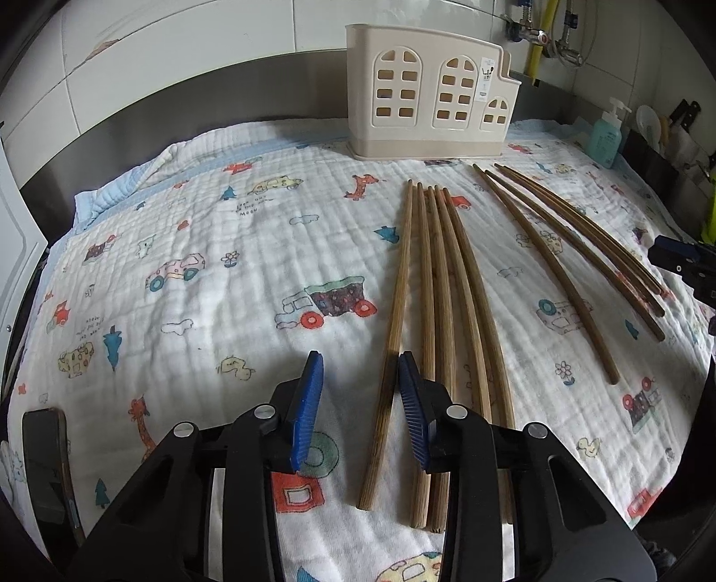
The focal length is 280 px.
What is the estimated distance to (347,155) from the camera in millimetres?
266

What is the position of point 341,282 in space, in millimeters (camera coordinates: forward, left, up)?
(160, 12, 4)

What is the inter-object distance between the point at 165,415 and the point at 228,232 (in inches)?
5.35

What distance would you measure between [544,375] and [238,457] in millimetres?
147

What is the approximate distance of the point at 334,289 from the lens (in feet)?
0.513

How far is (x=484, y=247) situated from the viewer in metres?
0.182

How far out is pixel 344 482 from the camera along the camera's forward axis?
0.094 metres

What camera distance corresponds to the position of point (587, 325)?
13.7cm

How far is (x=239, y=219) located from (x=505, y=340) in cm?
20.3

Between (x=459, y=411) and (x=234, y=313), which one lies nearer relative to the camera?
(x=459, y=411)

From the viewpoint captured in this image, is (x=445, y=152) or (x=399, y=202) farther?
(x=445, y=152)

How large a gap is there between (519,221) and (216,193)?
0.893 ft

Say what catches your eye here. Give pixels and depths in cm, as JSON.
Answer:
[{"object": "cloth", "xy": [188, 202], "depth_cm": 21.9}]

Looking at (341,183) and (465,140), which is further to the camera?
(465,140)

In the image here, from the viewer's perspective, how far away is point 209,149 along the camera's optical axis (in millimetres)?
262

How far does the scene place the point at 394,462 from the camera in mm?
100

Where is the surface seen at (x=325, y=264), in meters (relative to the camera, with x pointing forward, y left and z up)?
(0.168, 0.022, 0.015)

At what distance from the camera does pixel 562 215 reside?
8.52 inches
